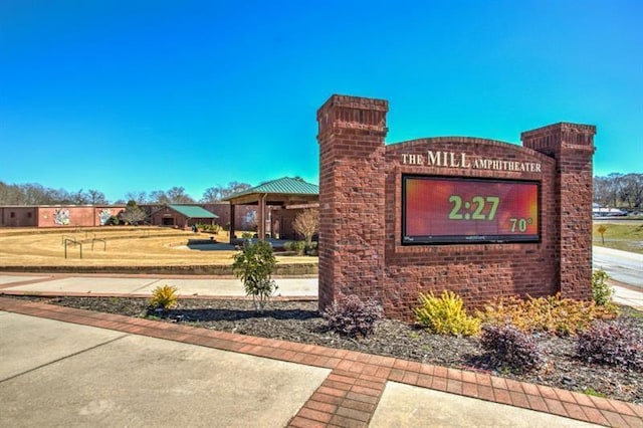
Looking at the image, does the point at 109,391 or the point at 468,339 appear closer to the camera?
the point at 109,391

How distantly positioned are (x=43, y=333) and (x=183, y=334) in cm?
174

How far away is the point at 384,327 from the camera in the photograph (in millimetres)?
5141

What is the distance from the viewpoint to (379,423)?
2.63 meters

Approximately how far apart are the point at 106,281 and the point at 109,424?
7.22 m

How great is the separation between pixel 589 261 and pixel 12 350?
883 centimetres

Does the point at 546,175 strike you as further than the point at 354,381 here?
Yes

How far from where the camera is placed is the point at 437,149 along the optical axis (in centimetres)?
619

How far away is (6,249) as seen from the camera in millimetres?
18266

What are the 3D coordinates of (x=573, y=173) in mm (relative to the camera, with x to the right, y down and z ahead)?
(4600, -744, 6969)

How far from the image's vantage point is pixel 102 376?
3361mm

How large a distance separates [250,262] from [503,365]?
352cm

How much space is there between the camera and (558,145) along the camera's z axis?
691cm

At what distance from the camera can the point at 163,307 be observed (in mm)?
5887

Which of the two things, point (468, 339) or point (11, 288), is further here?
point (11, 288)

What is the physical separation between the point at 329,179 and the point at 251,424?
11.9ft

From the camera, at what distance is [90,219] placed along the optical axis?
145 ft

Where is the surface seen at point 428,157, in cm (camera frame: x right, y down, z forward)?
(172, -91, 613)

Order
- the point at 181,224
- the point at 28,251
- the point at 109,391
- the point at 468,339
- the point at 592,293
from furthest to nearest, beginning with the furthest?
the point at 181,224 > the point at 28,251 > the point at 592,293 > the point at 468,339 > the point at 109,391

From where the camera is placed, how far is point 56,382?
3.25 metres

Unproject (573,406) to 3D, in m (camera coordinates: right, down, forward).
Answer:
(1.92, 1.47, 2.91)

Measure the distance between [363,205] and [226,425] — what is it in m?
3.57

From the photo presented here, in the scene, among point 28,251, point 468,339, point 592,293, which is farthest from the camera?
point 28,251
